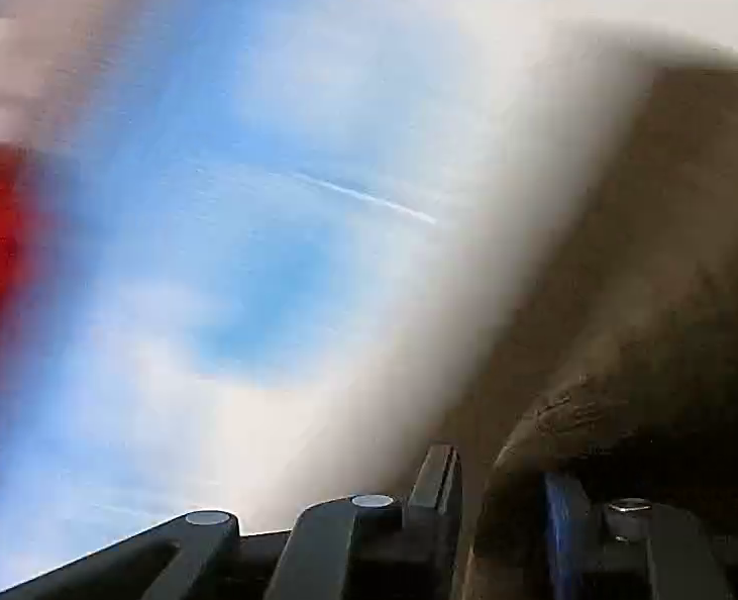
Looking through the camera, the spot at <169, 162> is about 0.756 metres away.
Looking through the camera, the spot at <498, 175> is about 0.345 metres away.
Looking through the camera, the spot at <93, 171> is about 1.019 metres away.
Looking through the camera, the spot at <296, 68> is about 0.596 metres away.
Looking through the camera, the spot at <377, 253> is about 0.400 metres away.
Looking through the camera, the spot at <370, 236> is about 0.411 metres away.
